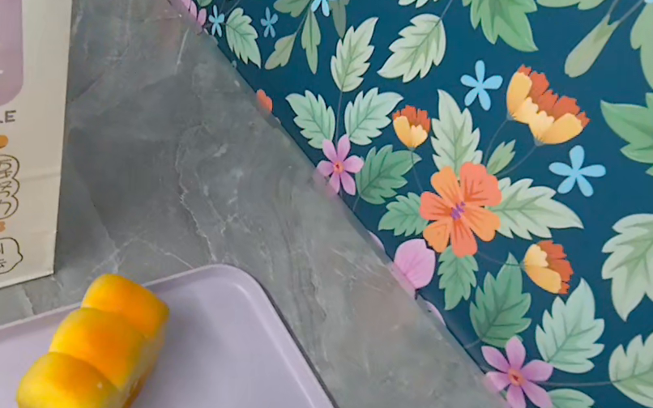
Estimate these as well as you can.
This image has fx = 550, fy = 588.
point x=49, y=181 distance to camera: 31.4 cm.
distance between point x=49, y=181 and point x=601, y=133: 36.6 cm.
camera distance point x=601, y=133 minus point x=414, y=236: -11.5 cm.
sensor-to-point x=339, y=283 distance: 50.3 cm.
